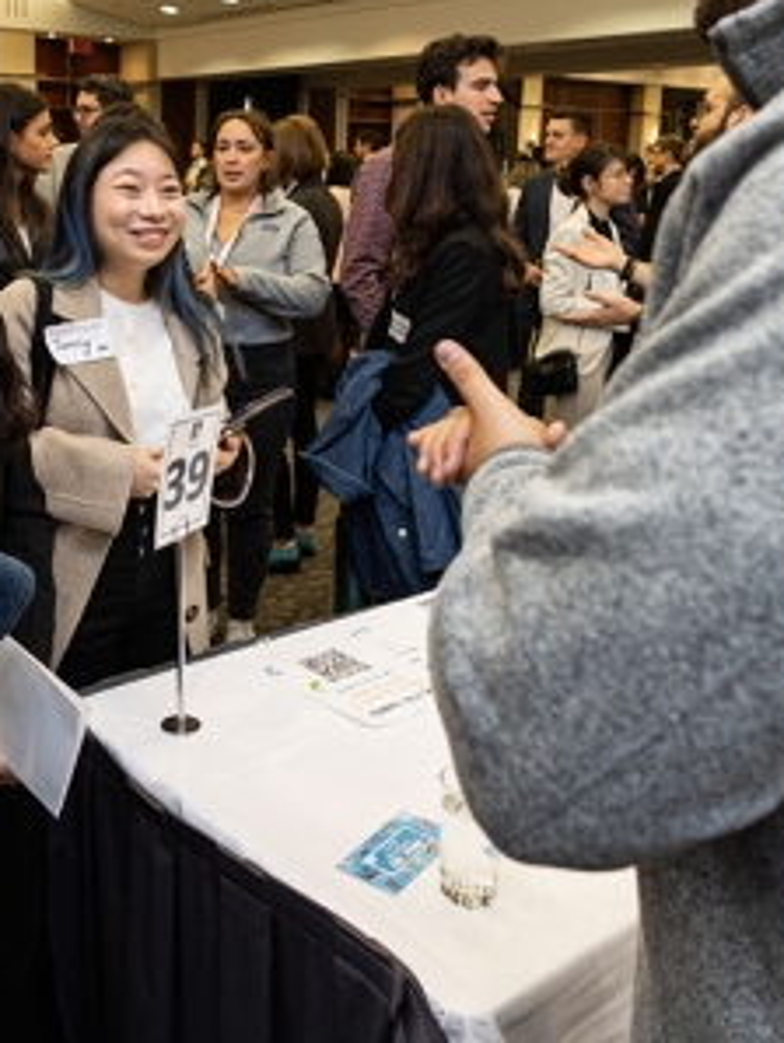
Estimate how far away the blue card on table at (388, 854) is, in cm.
118.3
